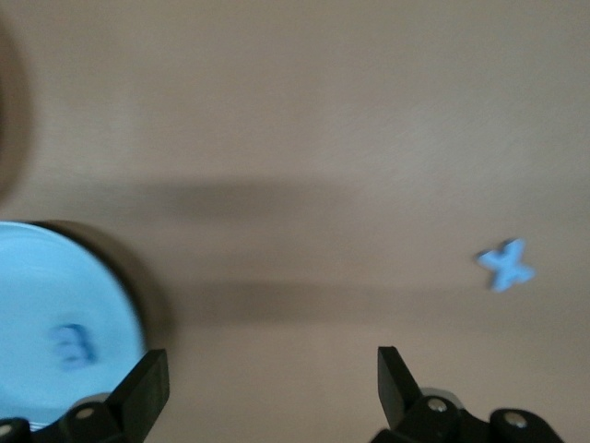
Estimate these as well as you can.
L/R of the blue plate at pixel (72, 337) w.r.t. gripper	left
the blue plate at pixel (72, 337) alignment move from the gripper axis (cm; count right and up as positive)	[-16.4, -4.3]
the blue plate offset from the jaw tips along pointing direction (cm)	11.1
